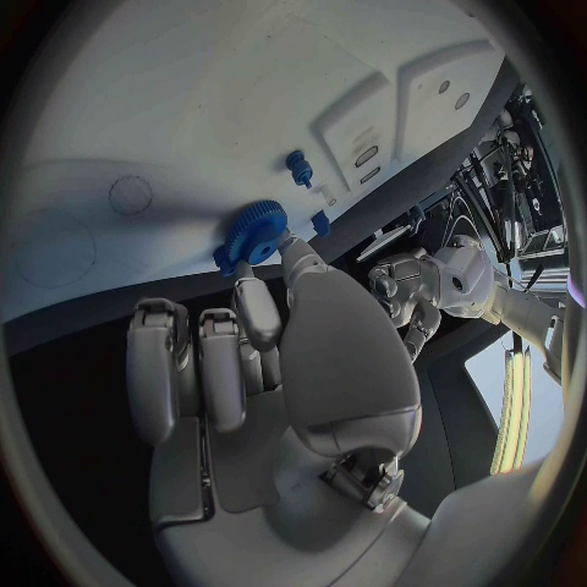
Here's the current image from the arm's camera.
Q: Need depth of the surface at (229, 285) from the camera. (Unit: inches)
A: 10.5 inches
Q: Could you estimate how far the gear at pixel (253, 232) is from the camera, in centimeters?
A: 12.8 centimeters
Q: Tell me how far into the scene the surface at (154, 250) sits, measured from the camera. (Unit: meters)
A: 0.097 meters
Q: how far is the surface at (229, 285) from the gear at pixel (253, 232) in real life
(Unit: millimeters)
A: 159 millimeters
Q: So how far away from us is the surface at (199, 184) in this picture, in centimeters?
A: 7.8 centimeters
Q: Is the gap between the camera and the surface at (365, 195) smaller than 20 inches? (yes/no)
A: yes
